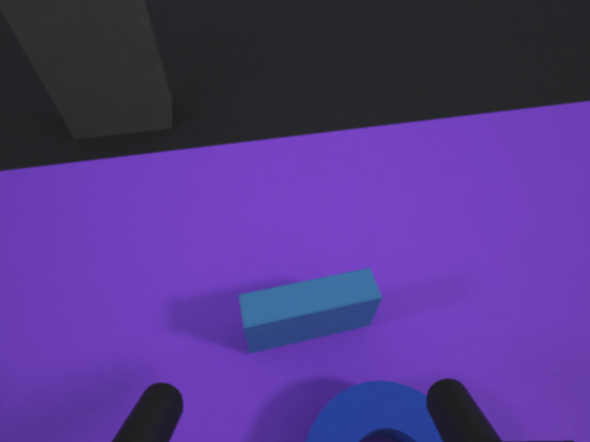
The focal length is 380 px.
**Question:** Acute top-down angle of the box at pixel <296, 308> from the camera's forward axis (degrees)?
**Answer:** 76

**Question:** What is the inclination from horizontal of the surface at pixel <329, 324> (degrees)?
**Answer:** 90

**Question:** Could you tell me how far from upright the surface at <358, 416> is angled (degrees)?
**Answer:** 90

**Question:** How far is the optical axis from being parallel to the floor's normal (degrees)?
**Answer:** 37

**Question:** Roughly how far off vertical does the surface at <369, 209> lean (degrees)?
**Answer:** 90

